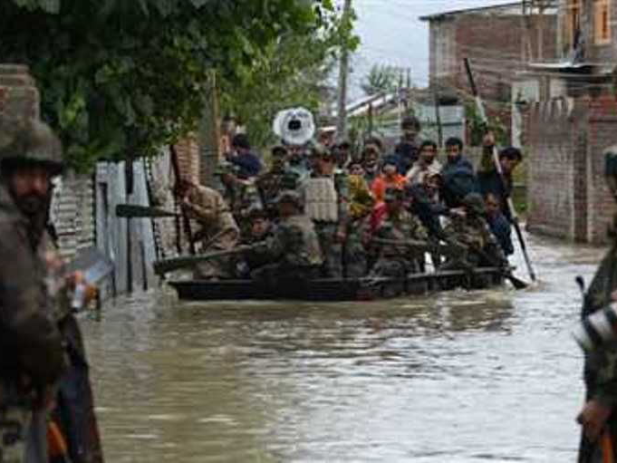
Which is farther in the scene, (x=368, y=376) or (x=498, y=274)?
(x=498, y=274)

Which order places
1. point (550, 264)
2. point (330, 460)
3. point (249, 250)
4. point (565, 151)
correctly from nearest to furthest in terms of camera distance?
point (330, 460), point (249, 250), point (550, 264), point (565, 151)

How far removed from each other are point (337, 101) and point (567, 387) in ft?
165

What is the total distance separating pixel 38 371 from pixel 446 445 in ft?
17.5

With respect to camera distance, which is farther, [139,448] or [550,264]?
[550,264]

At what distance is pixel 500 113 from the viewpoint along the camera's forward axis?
7732 centimetres

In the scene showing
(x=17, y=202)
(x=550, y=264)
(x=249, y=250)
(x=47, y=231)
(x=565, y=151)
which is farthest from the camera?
(x=565, y=151)

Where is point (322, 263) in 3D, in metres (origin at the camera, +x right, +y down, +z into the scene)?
(0.14, 0.32, 22.34)

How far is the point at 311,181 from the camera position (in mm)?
22500

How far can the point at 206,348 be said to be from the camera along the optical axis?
57.8 ft

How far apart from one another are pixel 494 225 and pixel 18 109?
10.5 m

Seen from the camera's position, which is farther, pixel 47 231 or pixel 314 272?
pixel 314 272

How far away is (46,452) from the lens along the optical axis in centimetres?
769

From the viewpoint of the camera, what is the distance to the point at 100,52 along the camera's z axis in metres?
18.0

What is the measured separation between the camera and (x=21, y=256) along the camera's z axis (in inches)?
269

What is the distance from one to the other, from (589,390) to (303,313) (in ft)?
43.2

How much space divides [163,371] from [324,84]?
58697 mm

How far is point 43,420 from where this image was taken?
752 centimetres

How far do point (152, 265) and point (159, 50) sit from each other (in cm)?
584

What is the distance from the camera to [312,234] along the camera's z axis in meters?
21.9

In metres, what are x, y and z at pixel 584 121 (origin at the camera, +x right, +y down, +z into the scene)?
(4.73, -1.88, 38.44)

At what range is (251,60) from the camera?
2011cm

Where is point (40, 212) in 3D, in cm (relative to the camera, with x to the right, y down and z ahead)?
(-86, -6, 721)
